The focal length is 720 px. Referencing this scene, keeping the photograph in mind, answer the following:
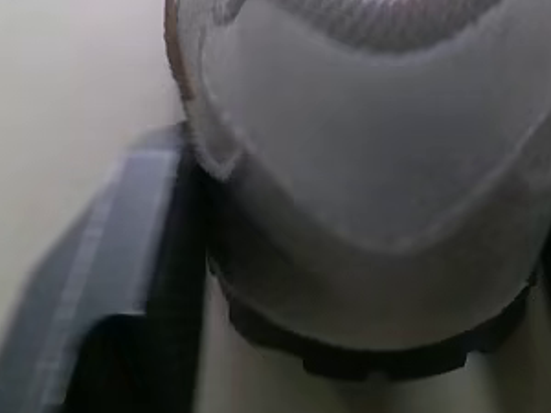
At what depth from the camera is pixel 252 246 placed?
8.0 cm

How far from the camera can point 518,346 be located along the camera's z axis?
10.2 centimetres

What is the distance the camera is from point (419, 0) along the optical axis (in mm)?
62

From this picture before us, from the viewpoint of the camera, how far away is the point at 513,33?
6.3 cm

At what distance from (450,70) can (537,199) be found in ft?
0.06

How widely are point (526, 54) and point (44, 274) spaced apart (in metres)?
0.05

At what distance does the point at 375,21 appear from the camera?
62 millimetres

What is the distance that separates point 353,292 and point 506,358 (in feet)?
0.11

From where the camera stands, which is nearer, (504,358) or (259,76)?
(259,76)

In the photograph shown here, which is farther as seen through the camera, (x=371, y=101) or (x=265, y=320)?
(x=265, y=320)

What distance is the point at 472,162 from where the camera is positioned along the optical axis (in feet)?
0.22

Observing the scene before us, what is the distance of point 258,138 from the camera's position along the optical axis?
0.07m

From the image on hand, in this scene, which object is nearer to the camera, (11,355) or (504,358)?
(11,355)

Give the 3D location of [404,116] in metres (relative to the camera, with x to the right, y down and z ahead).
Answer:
(0.012, -0.008, 0.064)

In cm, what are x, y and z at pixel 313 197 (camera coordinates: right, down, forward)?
(0.4, -0.1, 7.1)

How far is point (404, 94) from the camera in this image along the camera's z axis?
0.207 feet

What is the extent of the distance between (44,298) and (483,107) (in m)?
0.04

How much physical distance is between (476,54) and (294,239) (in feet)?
0.09

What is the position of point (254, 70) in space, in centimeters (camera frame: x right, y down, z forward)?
(-0.2, -1.3, 6.8)

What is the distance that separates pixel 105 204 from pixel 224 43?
0.79 inches

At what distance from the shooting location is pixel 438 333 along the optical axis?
8.4 centimetres
